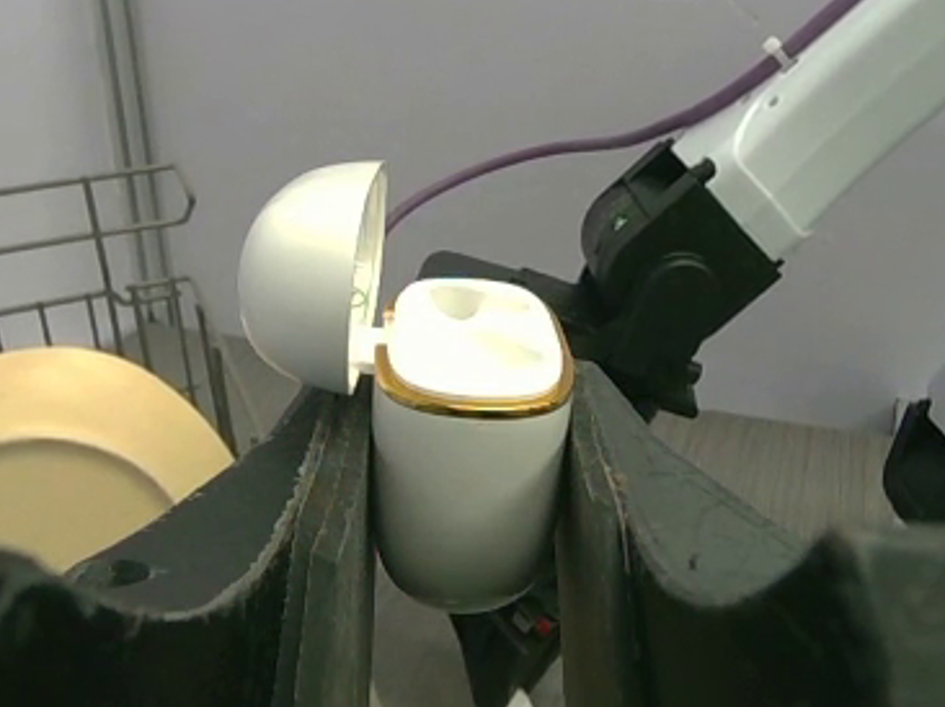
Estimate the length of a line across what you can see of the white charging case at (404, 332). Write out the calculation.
Physical size ≈ 5.2 cm
Edges: (309, 174), (542, 561)
Apparent size = √((542 − 309)² + (561 − 174)²) = 452 px
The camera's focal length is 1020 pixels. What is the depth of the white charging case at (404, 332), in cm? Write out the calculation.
Distance from the camera = focal length × physical size ÷ apparent size = 1020 × 5.2 ÷ 452 = 11.7 cm
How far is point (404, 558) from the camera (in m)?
0.115
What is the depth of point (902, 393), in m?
0.799
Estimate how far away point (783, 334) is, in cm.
81.7
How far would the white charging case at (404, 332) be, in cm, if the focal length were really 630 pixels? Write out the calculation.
Distance from the camera = focal length × physical size ÷ apparent size = 630 × 5.2 ÷ 452 = 7.2 cm
